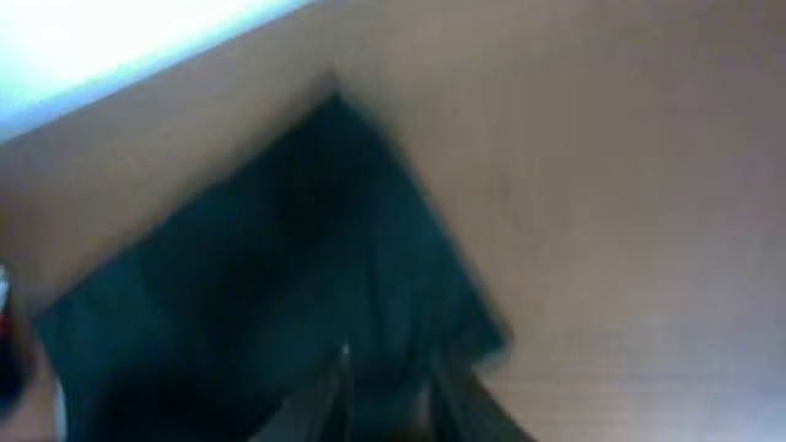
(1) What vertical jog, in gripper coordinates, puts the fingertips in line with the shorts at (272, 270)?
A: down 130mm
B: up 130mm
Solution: A
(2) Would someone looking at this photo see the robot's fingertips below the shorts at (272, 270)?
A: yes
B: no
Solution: A
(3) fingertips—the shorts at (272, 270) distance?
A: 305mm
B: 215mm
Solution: A
